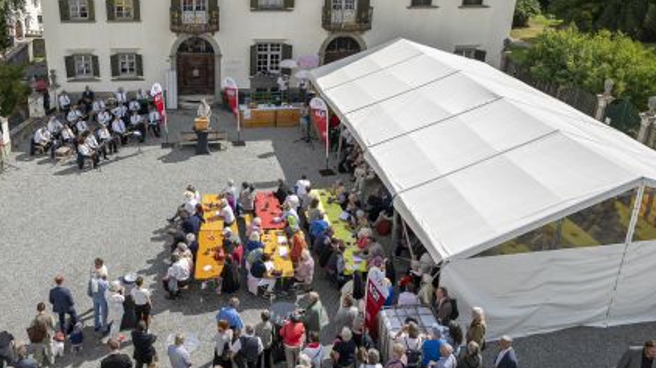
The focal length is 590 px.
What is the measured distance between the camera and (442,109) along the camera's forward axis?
17190mm

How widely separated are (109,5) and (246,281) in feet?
52.7

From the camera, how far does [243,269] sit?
45.7 feet

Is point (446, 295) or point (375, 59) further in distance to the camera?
point (375, 59)

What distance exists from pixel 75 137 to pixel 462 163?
13.8 m

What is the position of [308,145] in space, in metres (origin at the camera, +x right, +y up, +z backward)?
(-0.83, 1.52, -22.68)

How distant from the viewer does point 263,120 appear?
24.0 metres

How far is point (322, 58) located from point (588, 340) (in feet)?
58.5

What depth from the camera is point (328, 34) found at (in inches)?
1058

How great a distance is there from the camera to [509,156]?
46.3ft

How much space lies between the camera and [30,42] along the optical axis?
1461 inches

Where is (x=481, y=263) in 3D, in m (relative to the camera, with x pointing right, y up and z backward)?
(2.80, -1.43, -12.06)

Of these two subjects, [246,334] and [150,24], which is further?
[150,24]

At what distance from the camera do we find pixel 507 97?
16.6m

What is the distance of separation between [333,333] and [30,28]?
58899mm

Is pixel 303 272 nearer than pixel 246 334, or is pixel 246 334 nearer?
pixel 246 334

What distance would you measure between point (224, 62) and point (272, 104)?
11.8 feet

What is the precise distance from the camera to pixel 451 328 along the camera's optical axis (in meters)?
11.2

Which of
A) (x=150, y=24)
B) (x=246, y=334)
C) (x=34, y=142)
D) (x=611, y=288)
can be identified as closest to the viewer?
(x=246, y=334)

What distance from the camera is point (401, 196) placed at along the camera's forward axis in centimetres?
1403

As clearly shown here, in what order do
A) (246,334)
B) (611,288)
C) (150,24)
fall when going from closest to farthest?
(246,334) < (611,288) < (150,24)

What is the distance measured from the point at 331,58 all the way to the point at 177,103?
24.8ft

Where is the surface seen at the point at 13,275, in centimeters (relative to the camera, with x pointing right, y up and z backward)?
(-771, -226, -1389)
